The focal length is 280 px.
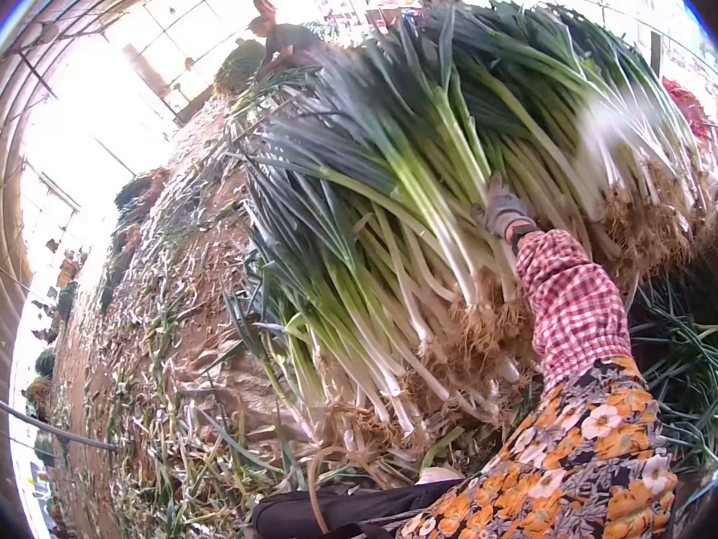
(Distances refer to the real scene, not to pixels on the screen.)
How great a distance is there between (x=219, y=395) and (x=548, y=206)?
4.238ft

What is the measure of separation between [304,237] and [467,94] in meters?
0.59

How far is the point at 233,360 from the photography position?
3.397 ft

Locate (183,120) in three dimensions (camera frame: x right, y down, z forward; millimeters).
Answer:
(-3795, -3216, 4404)

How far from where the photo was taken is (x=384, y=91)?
1.854ft

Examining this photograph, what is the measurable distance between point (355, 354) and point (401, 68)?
73.4cm

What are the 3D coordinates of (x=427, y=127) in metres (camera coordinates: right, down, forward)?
(0.152, -0.313, 0.540)

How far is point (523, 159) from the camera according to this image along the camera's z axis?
0.49 metres

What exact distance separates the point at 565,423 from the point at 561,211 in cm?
47.5

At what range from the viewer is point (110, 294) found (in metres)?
1.86

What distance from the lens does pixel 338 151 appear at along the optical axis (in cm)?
67.1

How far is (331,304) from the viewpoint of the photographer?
2.245ft

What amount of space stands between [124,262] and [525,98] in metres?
3.12

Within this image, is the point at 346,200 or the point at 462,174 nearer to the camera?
the point at 462,174

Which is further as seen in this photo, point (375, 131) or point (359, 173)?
point (359, 173)

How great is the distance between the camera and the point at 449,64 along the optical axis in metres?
0.50

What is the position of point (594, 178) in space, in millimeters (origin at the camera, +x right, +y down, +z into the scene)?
(498, -192, 397)

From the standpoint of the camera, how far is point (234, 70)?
10.779 ft

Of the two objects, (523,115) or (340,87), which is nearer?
(523,115)

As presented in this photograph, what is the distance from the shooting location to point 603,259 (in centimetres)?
44.4

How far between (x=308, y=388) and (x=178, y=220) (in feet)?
6.15
